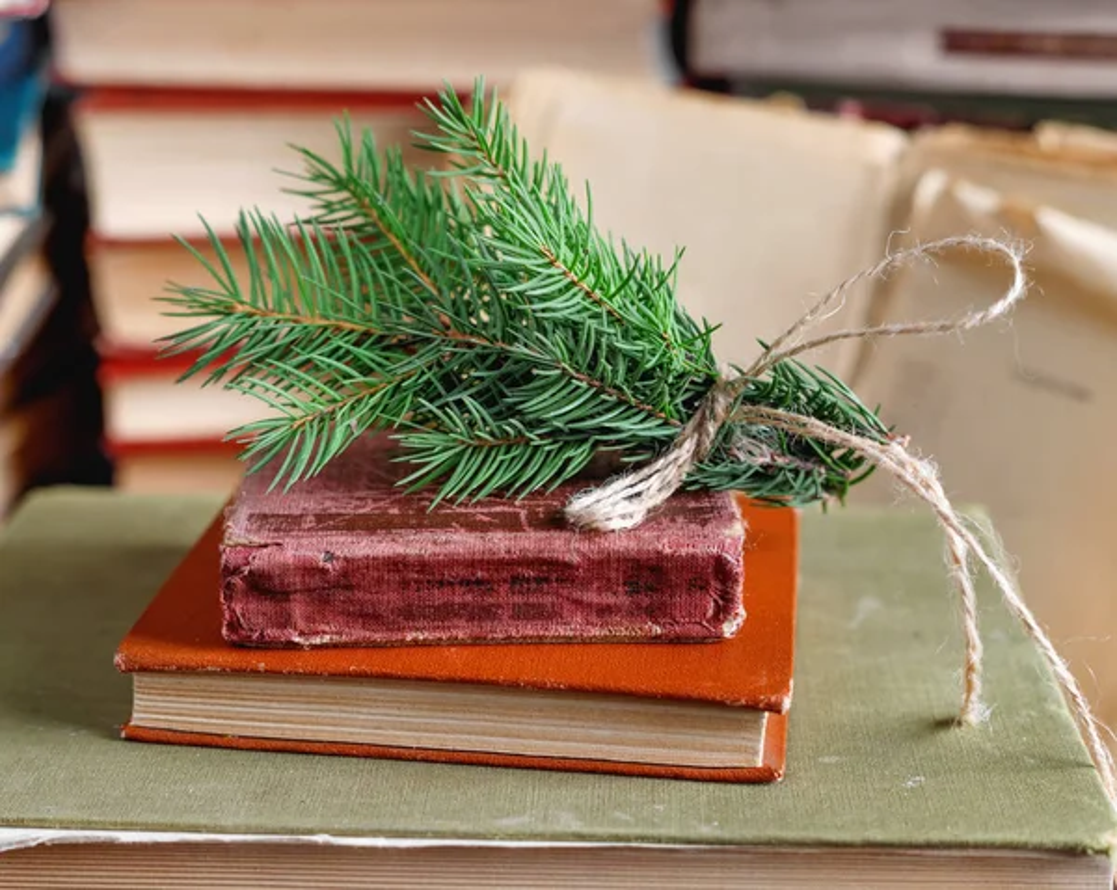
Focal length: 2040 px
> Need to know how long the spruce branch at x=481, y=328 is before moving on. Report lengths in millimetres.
158 mm
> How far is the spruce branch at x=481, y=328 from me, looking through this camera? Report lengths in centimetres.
46.2 cm
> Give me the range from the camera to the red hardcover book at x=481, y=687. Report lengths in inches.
17.1 in
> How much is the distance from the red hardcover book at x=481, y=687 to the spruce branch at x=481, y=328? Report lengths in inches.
3.3 in
